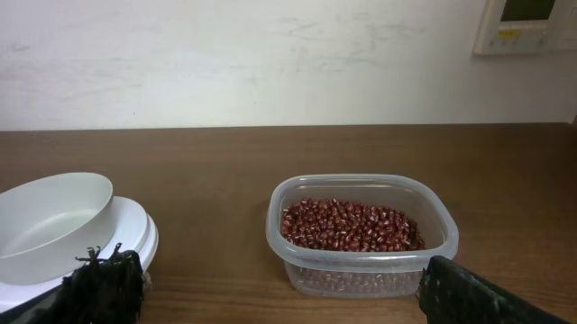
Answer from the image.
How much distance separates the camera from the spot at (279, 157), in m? About 0.51m
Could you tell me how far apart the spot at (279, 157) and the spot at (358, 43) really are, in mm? About 260mm
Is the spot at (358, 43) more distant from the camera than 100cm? No
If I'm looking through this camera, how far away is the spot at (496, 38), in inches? About 20in
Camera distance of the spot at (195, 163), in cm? About 50cm
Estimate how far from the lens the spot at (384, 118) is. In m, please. About 0.62m
